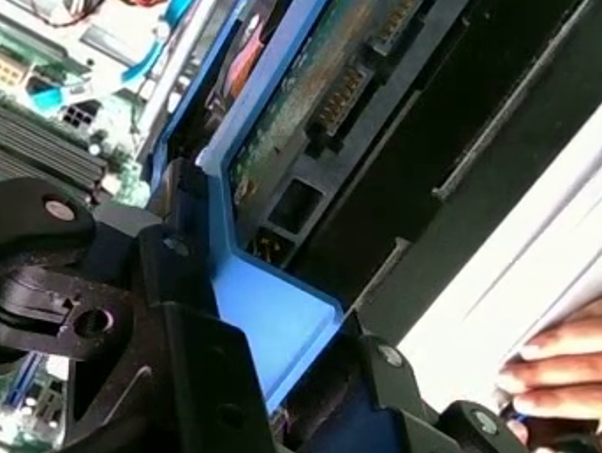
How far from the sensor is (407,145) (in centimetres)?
13.6

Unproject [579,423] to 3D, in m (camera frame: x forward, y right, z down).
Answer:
(0.434, 0.166, 0.119)

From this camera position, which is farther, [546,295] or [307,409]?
[546,295]

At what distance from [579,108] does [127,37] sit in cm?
21.7

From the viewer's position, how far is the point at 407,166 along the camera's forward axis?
137 mm

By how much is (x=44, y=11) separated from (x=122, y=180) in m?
0.089

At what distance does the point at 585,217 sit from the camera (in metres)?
0.419

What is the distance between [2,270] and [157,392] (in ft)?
0.094

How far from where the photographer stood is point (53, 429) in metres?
0.418

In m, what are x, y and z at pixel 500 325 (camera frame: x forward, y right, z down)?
(0.445, 0.121, 0.062)

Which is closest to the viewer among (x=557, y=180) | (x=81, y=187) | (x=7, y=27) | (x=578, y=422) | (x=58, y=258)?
(x=58, y=258)

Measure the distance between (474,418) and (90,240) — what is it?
7.2 centimetres

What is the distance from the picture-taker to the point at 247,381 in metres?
0.089

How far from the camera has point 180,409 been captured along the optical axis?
0.078 m

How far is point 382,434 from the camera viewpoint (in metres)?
0.104

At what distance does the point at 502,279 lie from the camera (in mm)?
432

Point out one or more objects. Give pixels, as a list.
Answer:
- disk (379, 0)

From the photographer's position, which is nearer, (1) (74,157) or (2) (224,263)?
(2) (224,263)
